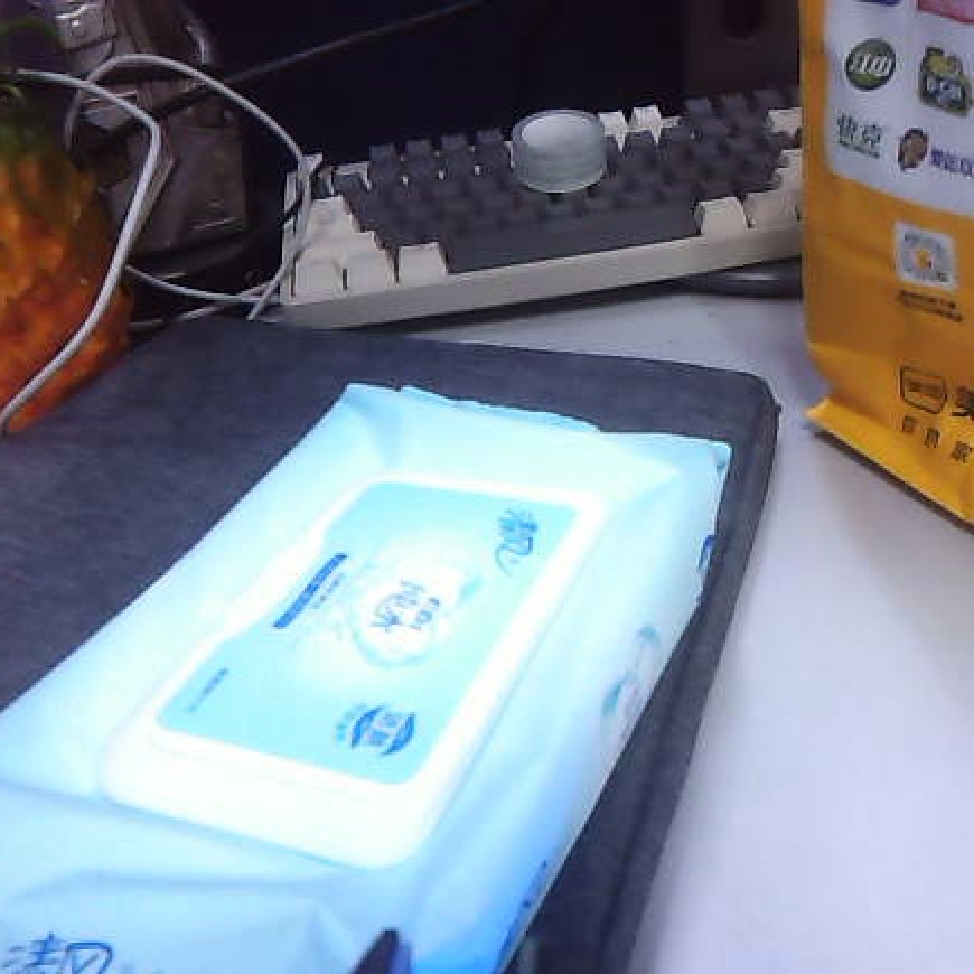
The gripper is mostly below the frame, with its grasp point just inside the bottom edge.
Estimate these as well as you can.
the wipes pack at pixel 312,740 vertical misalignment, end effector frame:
down: 2.0 inches
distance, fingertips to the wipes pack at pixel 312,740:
4.3 inches
